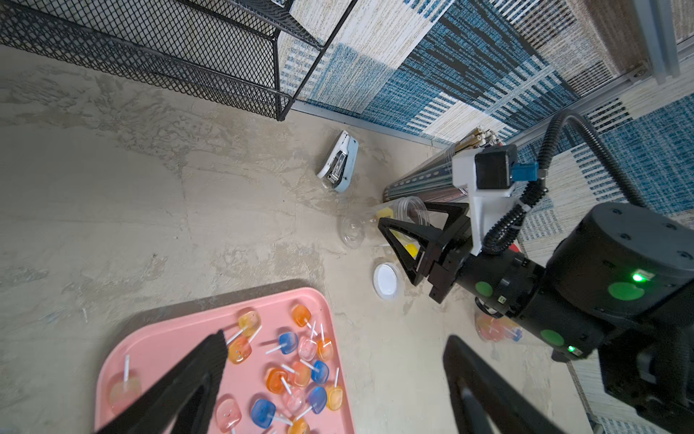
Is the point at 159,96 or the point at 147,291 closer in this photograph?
the point at 147,291

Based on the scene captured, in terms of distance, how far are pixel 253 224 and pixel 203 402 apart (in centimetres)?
23.3

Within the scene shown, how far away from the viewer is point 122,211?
0.783 feet

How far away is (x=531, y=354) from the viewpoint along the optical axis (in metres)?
0.539

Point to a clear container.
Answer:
(496, 332)

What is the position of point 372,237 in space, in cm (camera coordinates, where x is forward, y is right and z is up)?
(40.2, 6.1, -4.1)

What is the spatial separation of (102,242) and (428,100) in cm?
58.0

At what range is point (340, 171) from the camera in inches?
15.13

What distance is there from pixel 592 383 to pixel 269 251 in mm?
888

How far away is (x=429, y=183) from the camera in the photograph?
0.375 meters

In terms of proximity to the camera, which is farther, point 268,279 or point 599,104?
point 599,104

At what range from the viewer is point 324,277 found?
13.00 inches

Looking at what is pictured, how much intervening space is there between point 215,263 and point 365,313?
0.686 ft

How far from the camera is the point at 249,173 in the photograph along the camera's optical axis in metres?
0.323

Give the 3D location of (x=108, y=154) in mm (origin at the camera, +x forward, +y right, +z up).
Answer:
(249, -232, 54)

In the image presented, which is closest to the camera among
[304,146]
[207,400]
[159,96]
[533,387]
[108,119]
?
[207,400]

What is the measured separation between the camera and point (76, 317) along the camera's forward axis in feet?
0.653

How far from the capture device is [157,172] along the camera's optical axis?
26.6 centimetres
